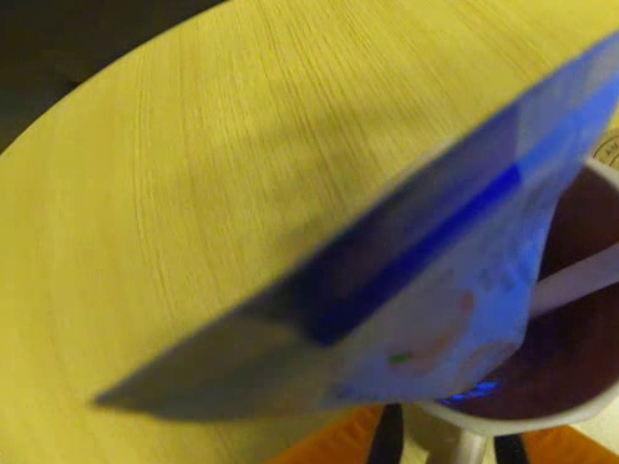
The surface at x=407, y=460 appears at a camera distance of 0.154 m.
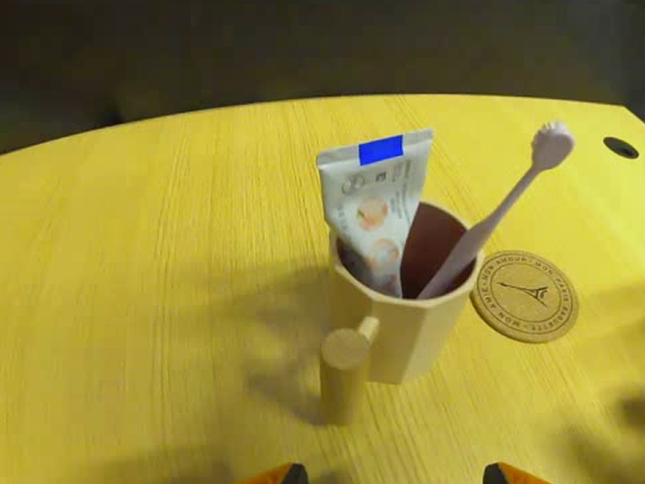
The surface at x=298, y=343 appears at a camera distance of 0.273 m.
